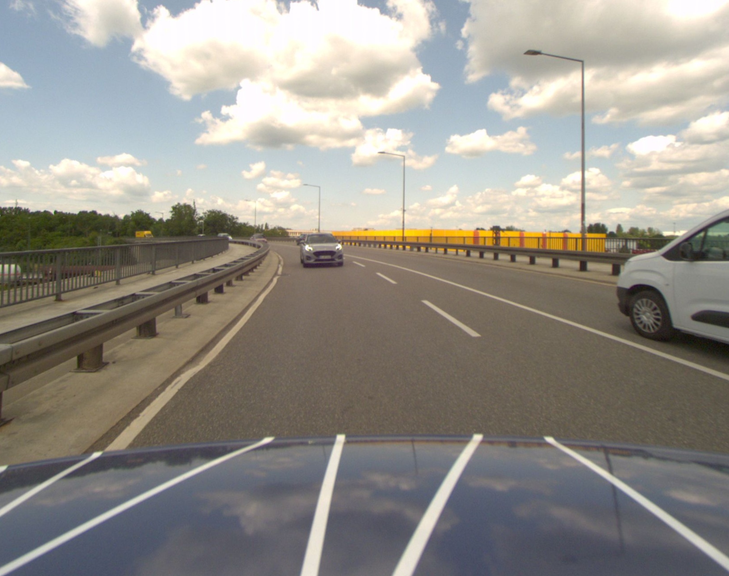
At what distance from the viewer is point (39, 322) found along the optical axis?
6.54 meters

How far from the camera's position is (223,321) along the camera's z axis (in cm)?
751

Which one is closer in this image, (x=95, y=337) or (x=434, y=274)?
(x=95, y=337)

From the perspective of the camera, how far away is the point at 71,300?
28.0 ft

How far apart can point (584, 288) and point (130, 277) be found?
12.9m

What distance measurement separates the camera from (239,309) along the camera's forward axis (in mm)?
8647

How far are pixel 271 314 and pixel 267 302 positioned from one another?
59.1 inches

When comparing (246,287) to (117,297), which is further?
(246,287)

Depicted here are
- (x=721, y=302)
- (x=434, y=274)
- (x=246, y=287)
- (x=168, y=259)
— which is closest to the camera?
(x=721, y=302)

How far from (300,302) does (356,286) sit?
268 centimetres

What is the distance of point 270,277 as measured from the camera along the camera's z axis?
14419mm

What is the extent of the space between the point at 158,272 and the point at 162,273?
969mm

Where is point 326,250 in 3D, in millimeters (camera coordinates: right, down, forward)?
(-1695, -1653, 17650)

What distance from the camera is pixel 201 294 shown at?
7.21m

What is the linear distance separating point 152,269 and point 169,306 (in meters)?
7.63

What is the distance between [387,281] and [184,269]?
315 inches

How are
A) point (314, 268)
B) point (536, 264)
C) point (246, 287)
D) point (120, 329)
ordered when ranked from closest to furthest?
point (120, 329) < point (246, 287) < point (536, 264) < point (314, 268)

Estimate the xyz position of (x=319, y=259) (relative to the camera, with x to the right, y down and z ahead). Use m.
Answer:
(-1.93, -1.23, 16.95)

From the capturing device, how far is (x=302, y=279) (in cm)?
1425

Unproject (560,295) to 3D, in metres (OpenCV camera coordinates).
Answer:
(4.59, 0.13, 9.94)

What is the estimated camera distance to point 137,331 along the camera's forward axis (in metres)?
4.68

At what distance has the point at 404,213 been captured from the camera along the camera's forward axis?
37.1 m

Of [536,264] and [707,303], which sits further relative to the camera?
[536,264]
